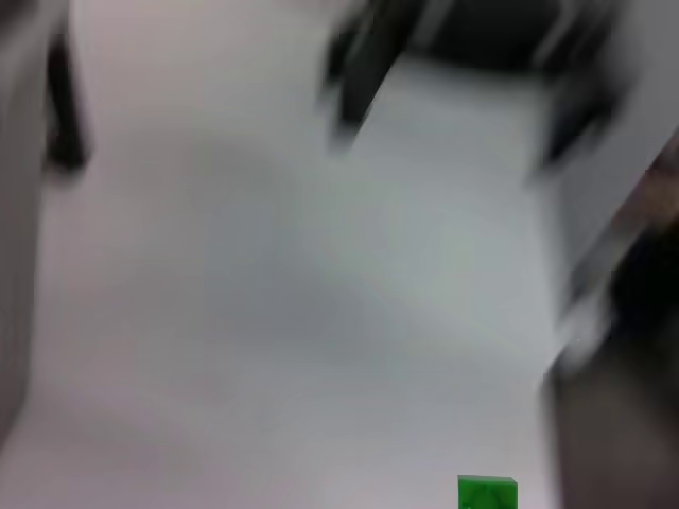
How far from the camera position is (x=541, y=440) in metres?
0.382

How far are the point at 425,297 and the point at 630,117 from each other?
463 millimetres

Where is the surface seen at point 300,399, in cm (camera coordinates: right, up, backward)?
(-1.7, -7.7, -35.4)

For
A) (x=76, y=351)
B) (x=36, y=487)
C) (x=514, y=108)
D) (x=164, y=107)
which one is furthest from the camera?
(x=514, y=108)

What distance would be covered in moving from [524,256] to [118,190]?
295mm

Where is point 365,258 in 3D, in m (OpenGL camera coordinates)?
(0.023, 0.000, -0.441)

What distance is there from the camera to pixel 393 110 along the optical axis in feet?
1.889

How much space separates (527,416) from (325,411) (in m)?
0.127

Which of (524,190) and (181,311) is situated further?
(524,190)

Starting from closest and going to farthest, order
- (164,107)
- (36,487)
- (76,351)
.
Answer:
(36,487) < (76,351) < (164,107)

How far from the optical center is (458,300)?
1.440ft

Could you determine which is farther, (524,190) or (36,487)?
(524,190)

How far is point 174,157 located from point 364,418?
22.7cm

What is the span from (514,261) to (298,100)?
8.74 inches

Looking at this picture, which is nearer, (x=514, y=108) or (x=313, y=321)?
(x=313, y=321)

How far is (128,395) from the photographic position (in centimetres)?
32.8

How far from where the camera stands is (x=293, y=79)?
56.5 centimetres

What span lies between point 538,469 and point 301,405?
0.458 ft

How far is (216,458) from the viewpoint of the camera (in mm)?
319

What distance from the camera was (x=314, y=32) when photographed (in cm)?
63.1

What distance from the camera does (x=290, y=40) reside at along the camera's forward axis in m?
0.607

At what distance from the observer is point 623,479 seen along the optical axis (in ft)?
4.117

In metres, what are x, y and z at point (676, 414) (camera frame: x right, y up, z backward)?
(0.741, -0.336, -1.407)
